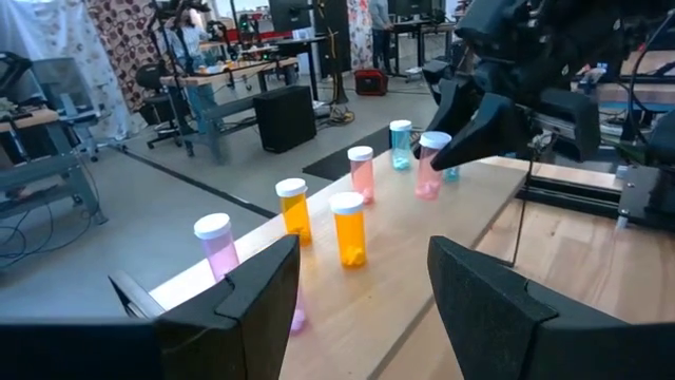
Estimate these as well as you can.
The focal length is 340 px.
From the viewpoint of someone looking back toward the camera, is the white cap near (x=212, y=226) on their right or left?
Right
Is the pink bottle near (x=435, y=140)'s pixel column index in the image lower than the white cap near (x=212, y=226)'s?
No
